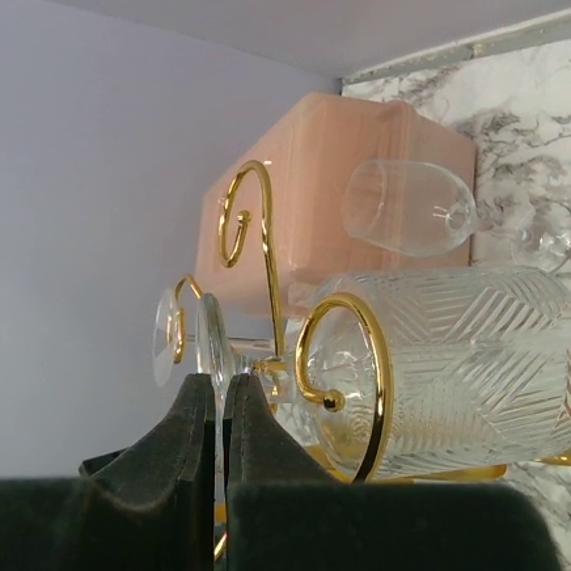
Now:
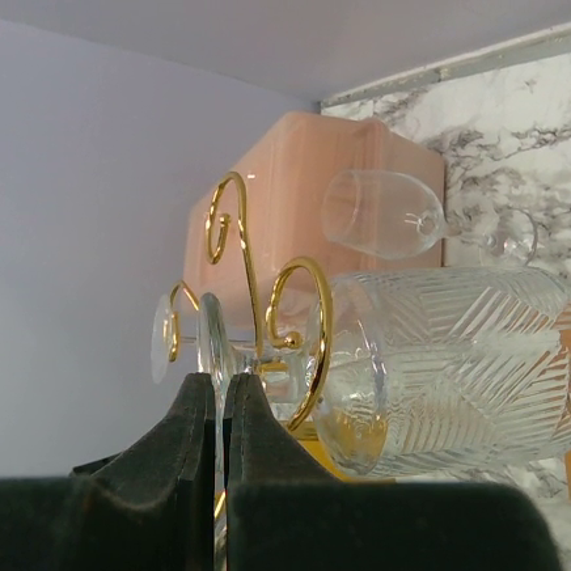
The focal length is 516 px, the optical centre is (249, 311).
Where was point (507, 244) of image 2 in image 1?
[543, 239]
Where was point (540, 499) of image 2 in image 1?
[570, 516]
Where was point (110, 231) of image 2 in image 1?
[122, 214]
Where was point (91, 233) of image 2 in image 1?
[102, 217]
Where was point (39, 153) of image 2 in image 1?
[49, 134]
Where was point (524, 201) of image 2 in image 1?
[564, 193]
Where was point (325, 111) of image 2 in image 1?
[347, 90]
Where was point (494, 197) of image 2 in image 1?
[530, 187]
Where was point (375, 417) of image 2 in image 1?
moved
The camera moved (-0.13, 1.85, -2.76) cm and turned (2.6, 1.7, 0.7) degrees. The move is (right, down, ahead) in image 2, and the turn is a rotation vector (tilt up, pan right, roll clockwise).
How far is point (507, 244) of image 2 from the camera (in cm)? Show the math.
Same point in image 1: (543, 239)
Lens distortion: small
Without the rotation = (543, 239) rotated by (-2.6, -1.7, -0.7) degrees = (521, 260)
Parallax in y = 260 - 244 = 16 px
Pixels from centre = 260 - 311 = -51 px
Depth = (focal length · move down - pixels from centre · move ahead) / parallax = (516 · 1.85 - (-51) · (-2.76)) / 16 = (954.6 - 140.76) / 16 = 813.84 / 16 = 50.9 cm
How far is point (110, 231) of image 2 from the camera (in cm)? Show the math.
Same point in image 1: (122, 214)
Lens distortion: small
Without the rotation = (122, 214) rotated by (-2.6, -1.7, -0.7) degrees = (106, 239)
Parallax in y = 239 - 231 = 8 px, too small to triangulate
Depth ≈ 94.3 cm
